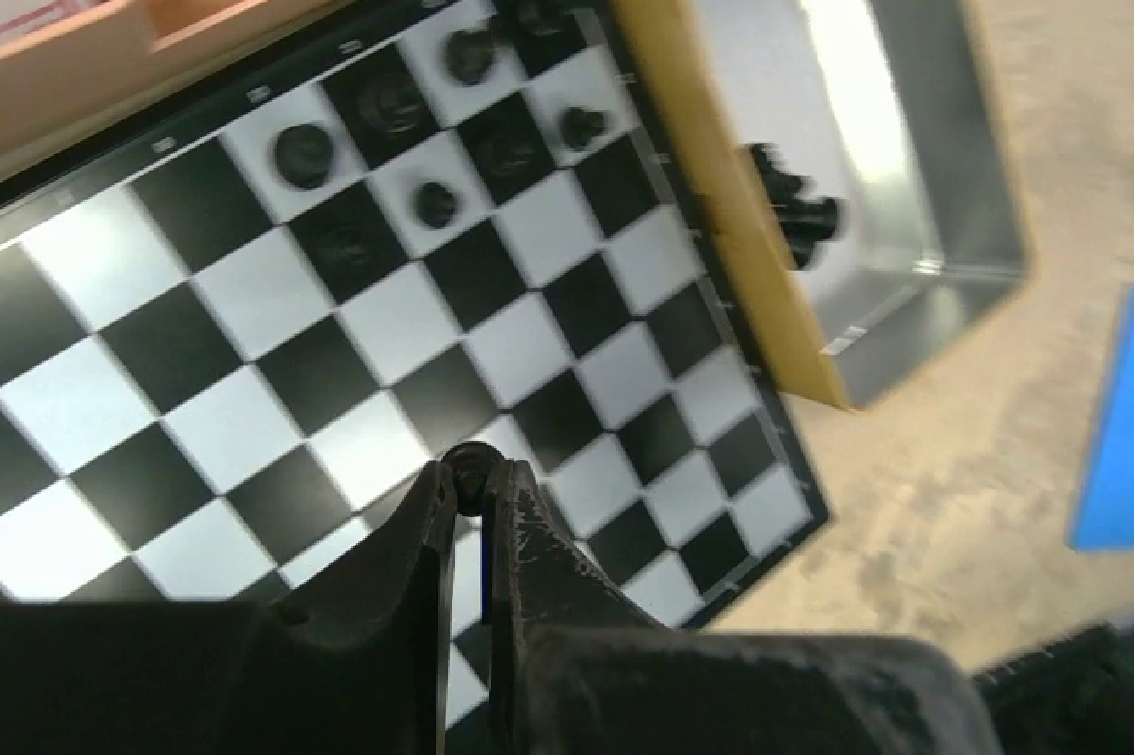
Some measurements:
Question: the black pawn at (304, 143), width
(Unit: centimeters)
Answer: 1.8 centimeters

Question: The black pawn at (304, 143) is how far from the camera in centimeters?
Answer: 22.0 centimeters

